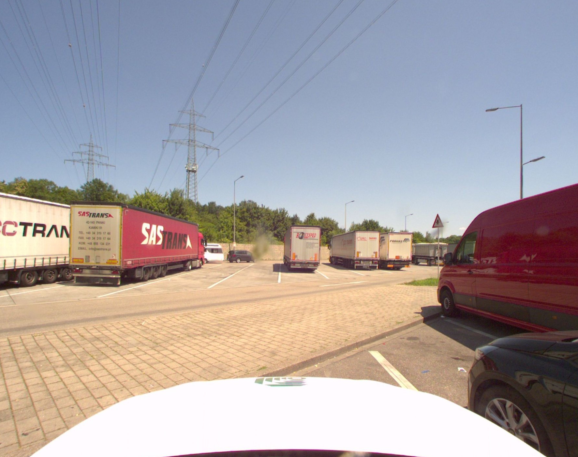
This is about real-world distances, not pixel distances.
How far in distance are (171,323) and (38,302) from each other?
740 cm

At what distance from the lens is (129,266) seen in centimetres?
1517

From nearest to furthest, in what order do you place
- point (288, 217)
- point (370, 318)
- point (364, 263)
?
point (370, 318) < point (364, 263) < point (288, 217)

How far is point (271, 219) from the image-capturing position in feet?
197

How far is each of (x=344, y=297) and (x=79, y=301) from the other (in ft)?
30.6

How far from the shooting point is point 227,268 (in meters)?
30.7

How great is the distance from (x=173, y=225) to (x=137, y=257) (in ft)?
19.4

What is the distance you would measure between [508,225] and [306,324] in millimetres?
4168

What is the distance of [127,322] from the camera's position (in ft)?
20.5

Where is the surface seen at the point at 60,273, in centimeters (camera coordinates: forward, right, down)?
(1612, -1214, 234)

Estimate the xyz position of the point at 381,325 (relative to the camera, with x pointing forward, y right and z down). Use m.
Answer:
(6.43, 1.90, 1.98)

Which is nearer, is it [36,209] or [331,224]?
[36,209]

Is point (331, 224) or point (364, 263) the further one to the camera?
point (331, 224)

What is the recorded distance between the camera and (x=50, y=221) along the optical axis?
1537 centimetres

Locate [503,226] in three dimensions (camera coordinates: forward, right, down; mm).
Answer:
(6115, 3997, -22)

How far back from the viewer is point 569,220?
4620 mm

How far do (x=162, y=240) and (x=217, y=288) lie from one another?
6.92 metres

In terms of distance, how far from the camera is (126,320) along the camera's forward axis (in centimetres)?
655

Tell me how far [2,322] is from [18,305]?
363 centimetres

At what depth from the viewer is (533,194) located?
5.48 meters

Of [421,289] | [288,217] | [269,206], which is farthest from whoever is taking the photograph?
[288,217]

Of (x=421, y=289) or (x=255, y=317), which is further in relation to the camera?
(x=421, y=289)

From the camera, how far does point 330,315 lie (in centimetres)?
760
